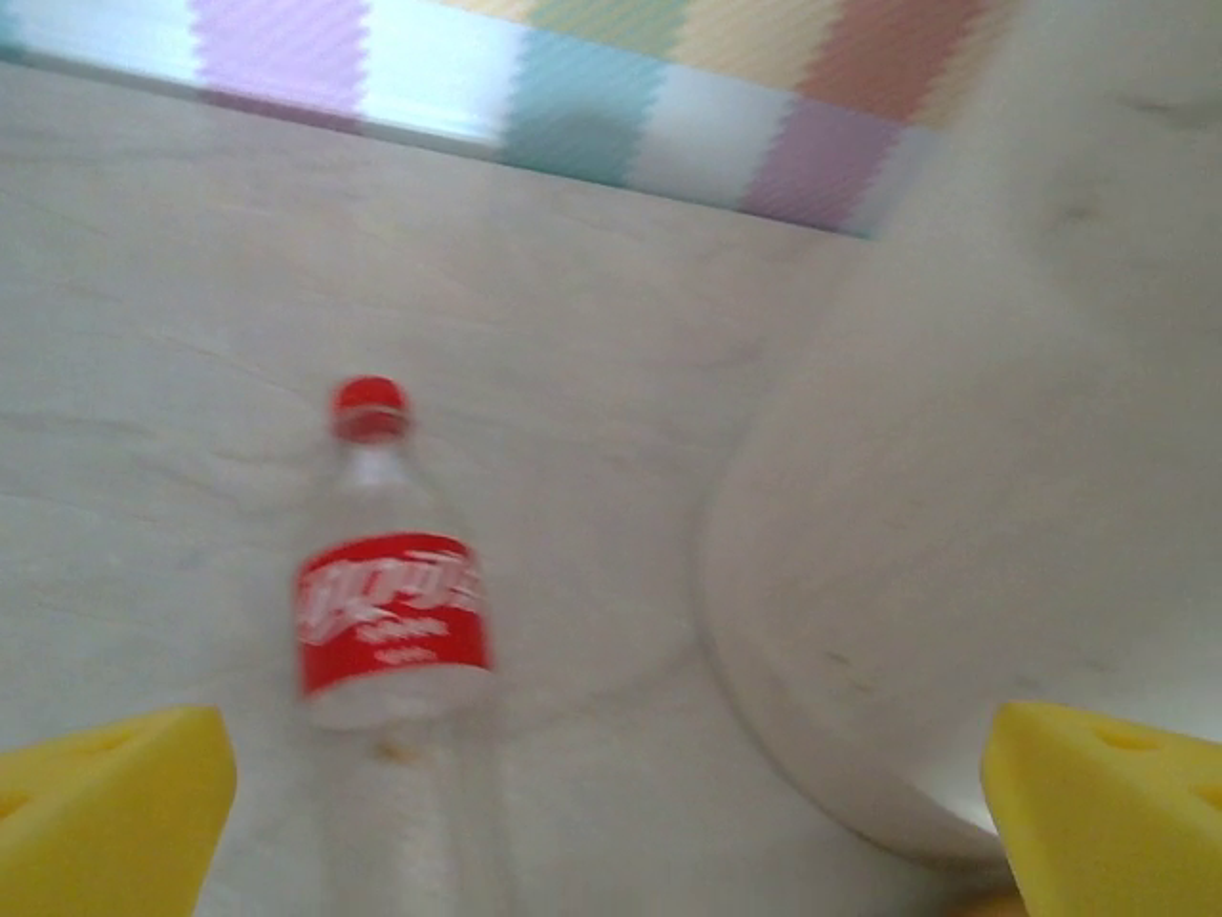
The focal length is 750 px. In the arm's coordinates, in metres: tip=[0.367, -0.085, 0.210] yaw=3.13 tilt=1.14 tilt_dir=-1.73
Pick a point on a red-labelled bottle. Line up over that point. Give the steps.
Red-labelled bottle: at (392, 621)
Spot straight below the gripper: below the picture
Gap right in the picture ≈ -0.027 m
Gap up in the picture ≈ 0.073 m
Picture right, in the arm's axes = (cos(yaw), sin(yaw)) = (cos(3.13), sin(3.13)) = (-1.000, 0.012)
Picture up, in the arm's axes = (-sin(yaw), cos(yaw)) = (-0.012, -1.000)
Move = gap right * picture right + gap up * picture up = -0.027 * (-1.000, 0.012) + 0.073 * (-0.012, -1.000) = (0.026, -0.073) m
Target = tip + move = (0.367, -0.085) + (0.026, -0.073) = (0.393, -0.158) m
Length of the move = sqrt(0.026^2 + (-0.073)^2) = 0.077 m
Lined up before the move (within 0.02 m)? 0.077 >= 0.02, so no
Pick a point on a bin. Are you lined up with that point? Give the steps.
Bin: at (993, 480)
Spot straight below the gripper: below the picture
Gap right in the picture ≈ 0.102 m
Gap up in the picture ≈ 0.075 m
Picture right, in the arm's axes = (cos(yaw), sin(yaw)) = (cos(3.13), sin(3.13)) = (-1.000, 0.012)
Picture up, in the arm's axes = (-sin(yaw), cos(yaw)) = (-0.012, -1.000)
Move = gap right * picture right + gap up * picture up = 0.102 * (-1.000, 0.012) + 0.075 * (-0.012, -1.000) = (-0.103, -0.074) m
Target = tip + move = (0.367, -0.085) + (-0.103, -0.074) = (0.264, -0.159) m
Length of the move = sqrt((-0.103)^2 + (-0.074)^2) = 0.127 m
Lined up (within 0.02 m)? 0.127 >= 0.02, so no
